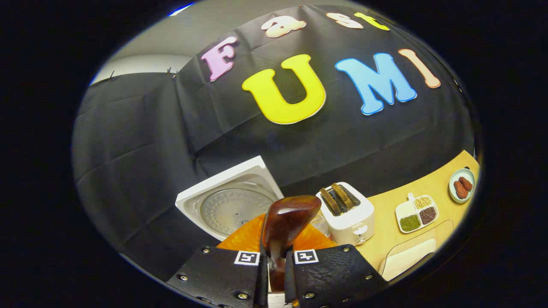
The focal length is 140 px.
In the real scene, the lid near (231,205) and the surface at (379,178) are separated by 62 cm, point to point.
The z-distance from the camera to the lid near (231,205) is 26 cm.
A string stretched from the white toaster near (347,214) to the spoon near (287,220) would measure 30 cm.
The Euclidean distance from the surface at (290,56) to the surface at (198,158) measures 74 cm.
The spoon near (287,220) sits 7 cm from the camera.
